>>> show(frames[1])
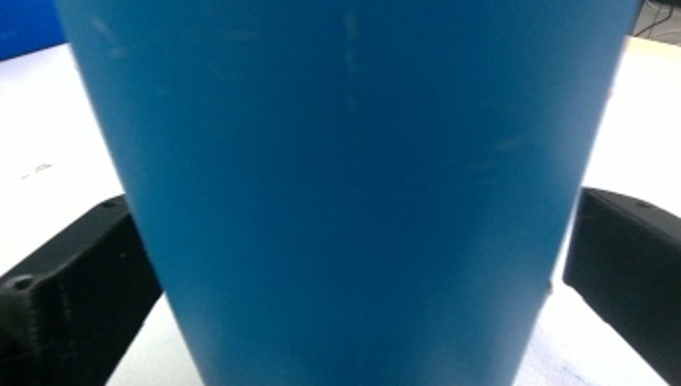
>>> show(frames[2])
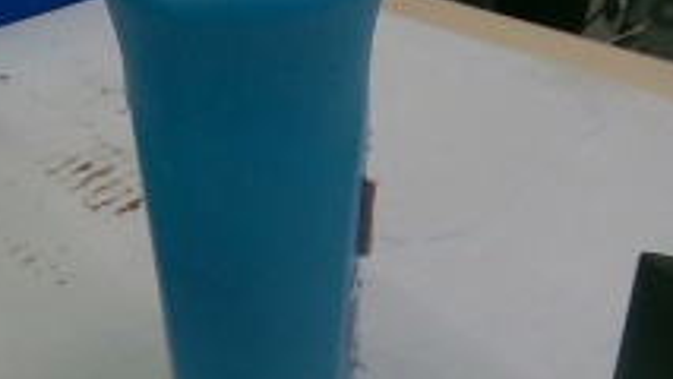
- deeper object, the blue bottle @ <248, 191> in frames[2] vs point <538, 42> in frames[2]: Point <538, 42> in frames[2]
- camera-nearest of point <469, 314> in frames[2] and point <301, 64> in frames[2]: Point <301, 64> in frames[2]
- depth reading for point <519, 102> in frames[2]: 0.394 m
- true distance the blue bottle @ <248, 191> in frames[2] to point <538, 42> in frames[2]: 0.385 m
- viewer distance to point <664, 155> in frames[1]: 0.214 m
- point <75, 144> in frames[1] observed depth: 0.244 m
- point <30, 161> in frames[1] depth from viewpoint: 0.232 m
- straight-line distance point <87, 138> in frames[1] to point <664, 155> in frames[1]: 0.314 m
